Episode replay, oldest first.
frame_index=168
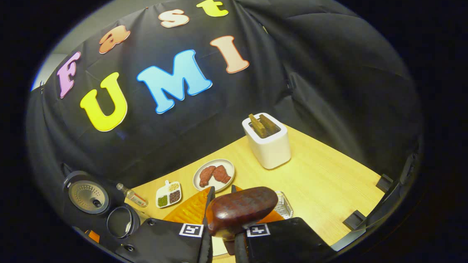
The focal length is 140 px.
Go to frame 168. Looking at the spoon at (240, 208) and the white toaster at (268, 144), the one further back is the white toaster.
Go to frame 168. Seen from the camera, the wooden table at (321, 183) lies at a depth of 345 mm.
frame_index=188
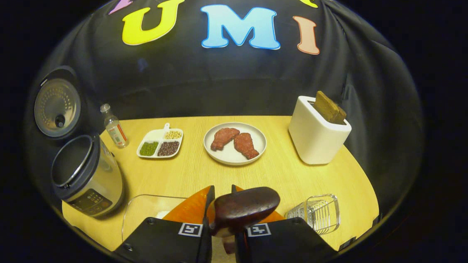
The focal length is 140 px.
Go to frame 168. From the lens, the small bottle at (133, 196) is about 424 mm away.
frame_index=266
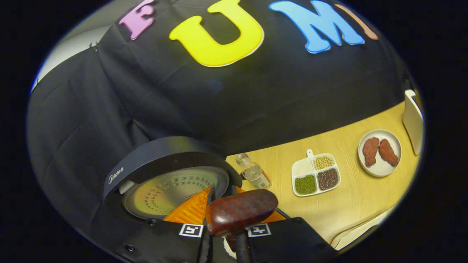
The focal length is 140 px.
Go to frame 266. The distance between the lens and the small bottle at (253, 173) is 363 mm.
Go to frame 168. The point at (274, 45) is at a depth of 713 mm.
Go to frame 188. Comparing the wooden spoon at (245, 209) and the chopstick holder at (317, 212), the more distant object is the chopstick holder.
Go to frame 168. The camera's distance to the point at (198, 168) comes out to 664 mm.
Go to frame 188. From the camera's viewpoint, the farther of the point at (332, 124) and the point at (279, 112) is the point at (279, 112).
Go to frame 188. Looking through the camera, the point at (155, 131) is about 461 mm away.
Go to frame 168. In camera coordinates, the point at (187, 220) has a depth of 72 mm.
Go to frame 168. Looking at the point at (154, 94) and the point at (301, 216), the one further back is the point at (154, 94).
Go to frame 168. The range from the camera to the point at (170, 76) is 585 mm.
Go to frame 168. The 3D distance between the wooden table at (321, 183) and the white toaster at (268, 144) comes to 257 mm.
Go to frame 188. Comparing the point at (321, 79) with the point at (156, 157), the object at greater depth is the point at (321, 79).
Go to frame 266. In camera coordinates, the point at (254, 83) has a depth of 453 mm.
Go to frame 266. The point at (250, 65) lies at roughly 412 mm from the camera.
